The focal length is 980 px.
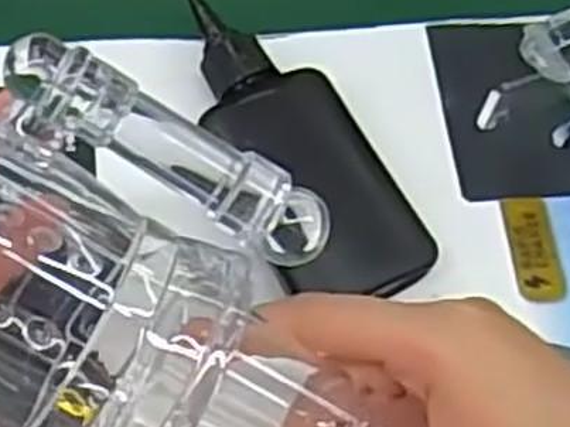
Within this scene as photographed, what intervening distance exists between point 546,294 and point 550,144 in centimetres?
6.3

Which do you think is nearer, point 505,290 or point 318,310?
point 318,310

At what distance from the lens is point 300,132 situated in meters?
0.37

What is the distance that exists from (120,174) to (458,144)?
17.5cm

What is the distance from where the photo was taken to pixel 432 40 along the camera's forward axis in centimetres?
41.0

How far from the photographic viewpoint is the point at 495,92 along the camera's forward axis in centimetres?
40.6

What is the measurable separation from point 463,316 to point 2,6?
2.210 feet

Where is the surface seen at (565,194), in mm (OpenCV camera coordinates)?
(105, -8, 393)

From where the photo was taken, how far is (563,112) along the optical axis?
1.321 feet

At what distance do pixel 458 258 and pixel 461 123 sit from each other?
5.7cm

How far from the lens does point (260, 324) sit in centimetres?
28.3

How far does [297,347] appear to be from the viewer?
282 mm

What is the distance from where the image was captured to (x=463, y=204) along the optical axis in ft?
1.27

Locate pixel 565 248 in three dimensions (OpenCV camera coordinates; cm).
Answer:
(10.2, 1.2, 38.4)

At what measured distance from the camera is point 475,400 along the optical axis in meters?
0.26

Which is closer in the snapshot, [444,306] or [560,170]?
[444,306]

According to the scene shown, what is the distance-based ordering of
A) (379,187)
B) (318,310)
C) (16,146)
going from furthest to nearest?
1. (379,187)
2. (318,310)
3. (16,146)

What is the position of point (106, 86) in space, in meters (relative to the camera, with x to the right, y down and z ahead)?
(-0.047, -0.034, 0.255)

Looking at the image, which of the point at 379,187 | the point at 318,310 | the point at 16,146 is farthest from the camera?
the point at 379,187

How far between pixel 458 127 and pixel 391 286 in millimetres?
76

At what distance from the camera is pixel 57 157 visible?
254mm

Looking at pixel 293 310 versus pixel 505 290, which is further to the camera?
pixel 505 290
